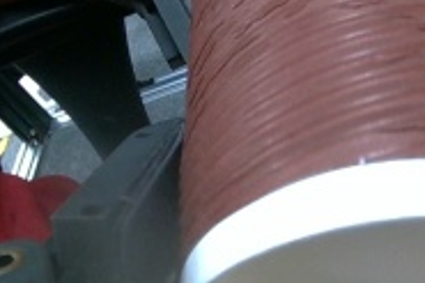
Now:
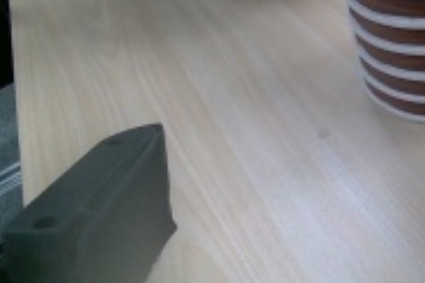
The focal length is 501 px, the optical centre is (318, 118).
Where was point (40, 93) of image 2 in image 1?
hidden
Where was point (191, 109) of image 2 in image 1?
hidden
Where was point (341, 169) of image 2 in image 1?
out of view
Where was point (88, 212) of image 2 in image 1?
on the gripper
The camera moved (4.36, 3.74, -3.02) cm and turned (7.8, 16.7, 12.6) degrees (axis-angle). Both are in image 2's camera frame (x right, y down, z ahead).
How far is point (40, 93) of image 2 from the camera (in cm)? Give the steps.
Same point in image 1: hidden, so can't triangulate
Depth by eye ≈ 33.8 cm
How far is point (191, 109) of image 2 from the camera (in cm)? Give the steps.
Same point in image 1: hidden, so can't triangulate
Depth by eye ≈ 28.6 cm
